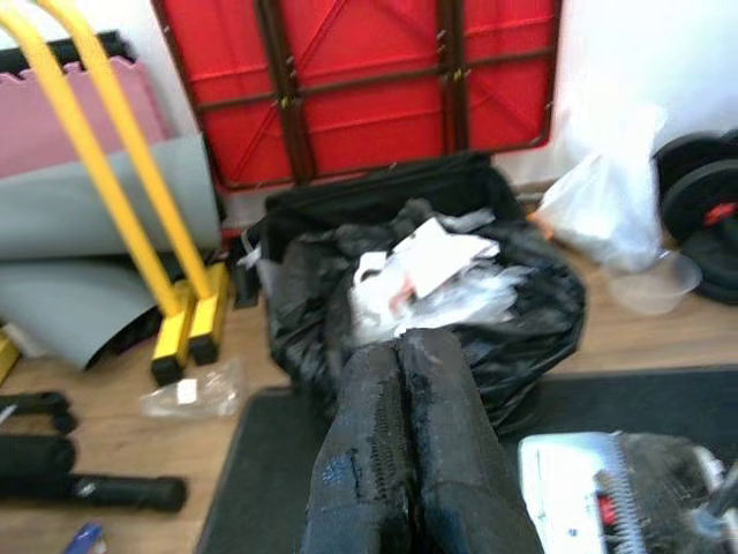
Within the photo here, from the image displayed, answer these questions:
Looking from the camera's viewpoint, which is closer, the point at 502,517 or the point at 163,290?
the point at 502,517

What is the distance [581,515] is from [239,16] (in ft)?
3.611

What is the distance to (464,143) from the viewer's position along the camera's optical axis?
109.0 cm

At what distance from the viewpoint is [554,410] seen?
777 millimetres

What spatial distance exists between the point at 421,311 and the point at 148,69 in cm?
87.3

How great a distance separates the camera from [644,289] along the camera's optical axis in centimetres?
98.8

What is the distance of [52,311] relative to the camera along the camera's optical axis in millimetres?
953

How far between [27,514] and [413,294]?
2.471ft

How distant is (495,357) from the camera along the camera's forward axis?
0.680 metres

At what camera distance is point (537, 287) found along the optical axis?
74.2 centimetres

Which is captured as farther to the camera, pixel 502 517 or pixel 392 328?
pixel 392 328

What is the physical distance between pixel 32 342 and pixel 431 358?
4.206ft

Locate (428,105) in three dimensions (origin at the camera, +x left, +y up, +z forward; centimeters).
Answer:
(-11.8, 40.1, 109.7)

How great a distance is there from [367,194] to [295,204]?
14.1 cm

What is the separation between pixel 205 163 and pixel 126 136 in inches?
7.08

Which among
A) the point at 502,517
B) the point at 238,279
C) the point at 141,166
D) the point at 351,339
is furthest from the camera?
the point at 238,279

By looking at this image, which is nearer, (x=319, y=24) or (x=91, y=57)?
(x=91, y=57)

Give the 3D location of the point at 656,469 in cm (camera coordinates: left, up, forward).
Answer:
(-35.6, -24.8, 59.4)

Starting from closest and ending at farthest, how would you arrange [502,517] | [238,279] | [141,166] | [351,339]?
[502,517] → [351,339] → [141,166] → [238,279]

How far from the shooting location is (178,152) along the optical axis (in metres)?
1.021

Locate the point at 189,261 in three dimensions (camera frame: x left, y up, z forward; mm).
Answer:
(421, 31, 1034)

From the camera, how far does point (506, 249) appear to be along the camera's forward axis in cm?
79.8

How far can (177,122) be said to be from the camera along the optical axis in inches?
45.40
